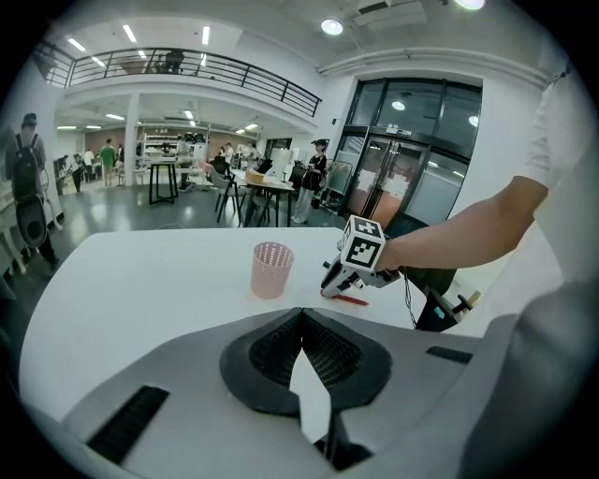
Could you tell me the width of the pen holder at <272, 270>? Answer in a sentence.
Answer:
The pen holder at <272, 270> is approximately 7.1 centimeters in width.
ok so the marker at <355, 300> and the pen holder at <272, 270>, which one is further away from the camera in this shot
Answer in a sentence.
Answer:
Of the two, the marker at <355, 300> and the pen holder at <272, 270>, the farther is the marker.
